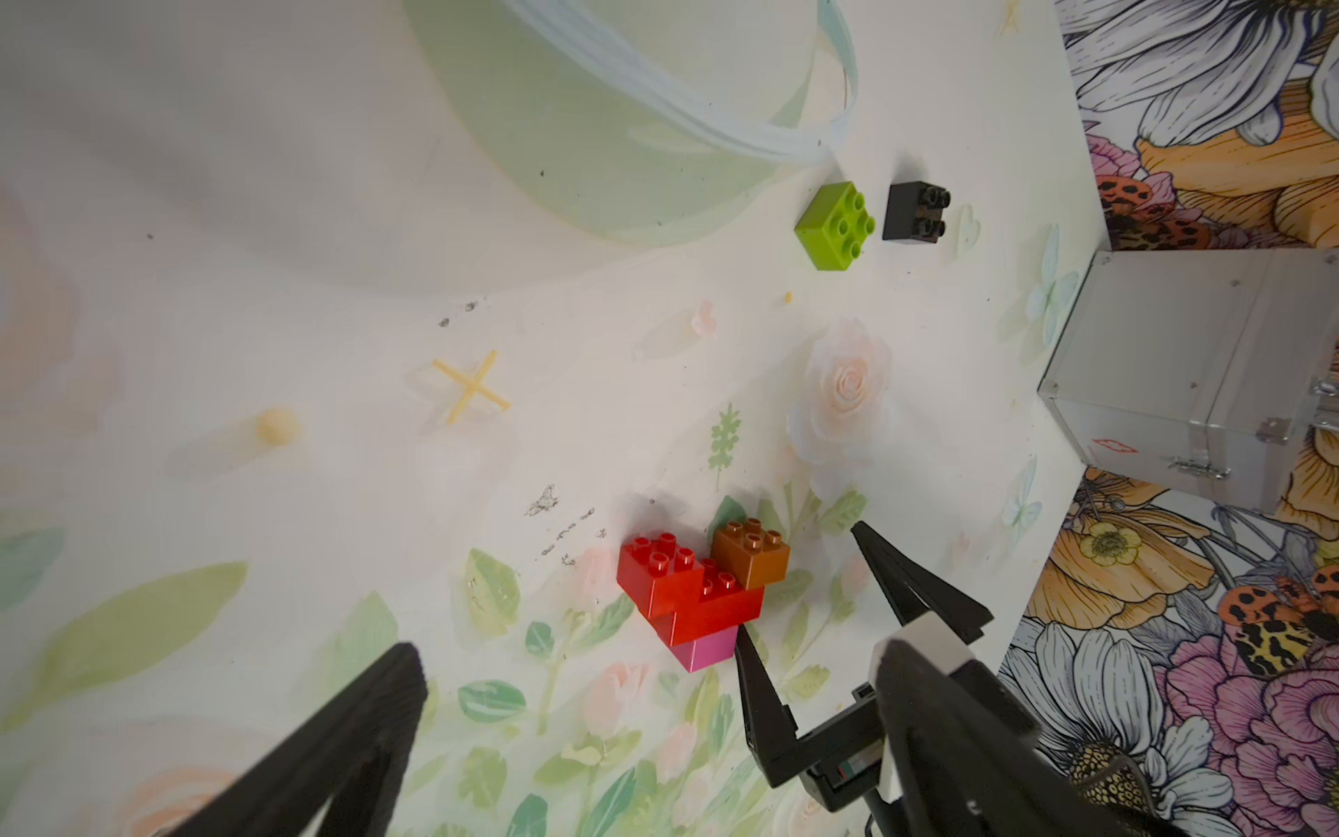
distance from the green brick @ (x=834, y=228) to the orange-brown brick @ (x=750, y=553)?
170mm

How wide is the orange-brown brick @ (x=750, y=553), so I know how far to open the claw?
44mm

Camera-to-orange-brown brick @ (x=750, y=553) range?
256mm

